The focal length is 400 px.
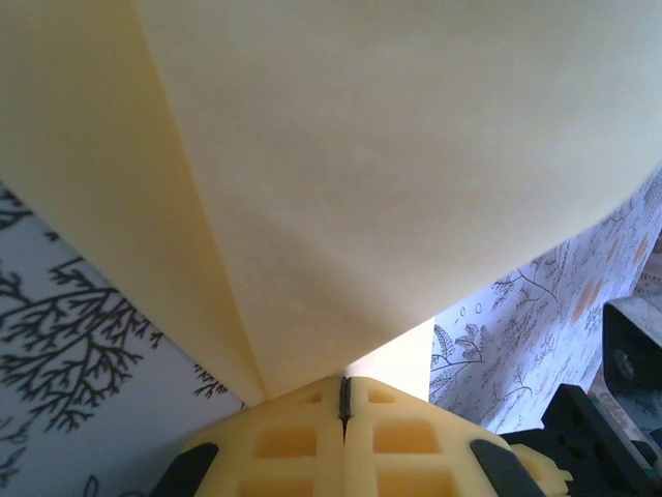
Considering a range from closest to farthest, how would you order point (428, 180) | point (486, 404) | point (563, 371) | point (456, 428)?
point (456, 428) → point (428, 180) → point (486, 404) → point (563, 371)

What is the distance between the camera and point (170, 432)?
6.4cm

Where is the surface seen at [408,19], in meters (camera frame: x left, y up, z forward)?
(-0.014, 0.042, 0.074)

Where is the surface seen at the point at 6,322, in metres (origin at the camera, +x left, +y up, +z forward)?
(0.036, -0.008, 0.043)

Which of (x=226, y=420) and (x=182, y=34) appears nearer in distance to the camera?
(x=182, y=34)

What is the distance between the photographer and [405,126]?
0.081 metres

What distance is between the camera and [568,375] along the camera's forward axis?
370 millimetres

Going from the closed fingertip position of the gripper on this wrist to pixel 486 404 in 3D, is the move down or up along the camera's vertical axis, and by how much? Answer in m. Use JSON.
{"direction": "down", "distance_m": 0.042}

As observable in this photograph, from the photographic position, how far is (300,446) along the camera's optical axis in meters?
0.072

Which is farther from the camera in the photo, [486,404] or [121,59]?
[486,404]

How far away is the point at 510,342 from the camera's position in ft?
0.624

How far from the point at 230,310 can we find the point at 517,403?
24.1 cm

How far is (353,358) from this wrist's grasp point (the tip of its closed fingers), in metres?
0.009

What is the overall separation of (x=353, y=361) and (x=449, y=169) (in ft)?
0.166

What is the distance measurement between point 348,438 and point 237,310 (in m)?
0.028

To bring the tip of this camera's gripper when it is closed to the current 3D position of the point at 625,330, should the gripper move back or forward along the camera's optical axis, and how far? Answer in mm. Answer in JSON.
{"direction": "forward", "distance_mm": 32}

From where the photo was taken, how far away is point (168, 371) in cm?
6.0

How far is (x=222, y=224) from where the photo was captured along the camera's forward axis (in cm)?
6.2

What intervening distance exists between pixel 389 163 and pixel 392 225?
14 millimetres

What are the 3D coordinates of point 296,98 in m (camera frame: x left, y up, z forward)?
(0.006, 0.024, 0.064)

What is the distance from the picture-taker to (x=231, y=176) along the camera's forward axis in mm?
60

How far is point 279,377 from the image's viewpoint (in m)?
0.081

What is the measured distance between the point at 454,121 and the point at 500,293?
88 mm

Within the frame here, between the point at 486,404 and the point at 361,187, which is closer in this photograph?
the point at 361,187

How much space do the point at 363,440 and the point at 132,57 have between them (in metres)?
0.062

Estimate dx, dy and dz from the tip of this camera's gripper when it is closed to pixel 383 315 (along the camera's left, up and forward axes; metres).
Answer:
(-0.010, 0.019, 0.003)

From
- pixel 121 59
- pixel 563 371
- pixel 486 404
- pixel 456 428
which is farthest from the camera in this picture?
pixel 563 371
